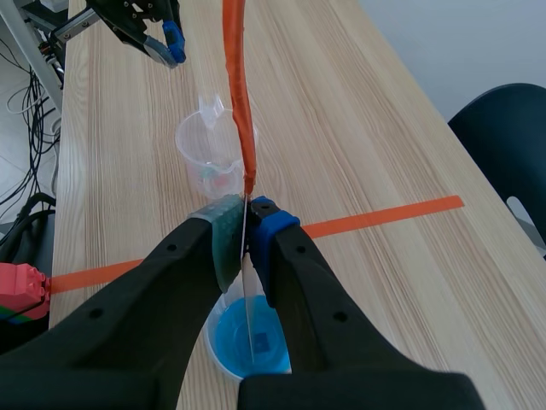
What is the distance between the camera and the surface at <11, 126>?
About 138.3 centimeters
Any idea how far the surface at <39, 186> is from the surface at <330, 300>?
About 142.8 centimeters
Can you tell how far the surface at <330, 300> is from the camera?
About 7.0 centimeters
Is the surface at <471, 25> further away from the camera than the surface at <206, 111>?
Yes
